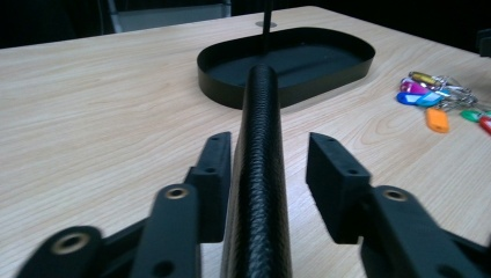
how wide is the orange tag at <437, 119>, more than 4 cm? no
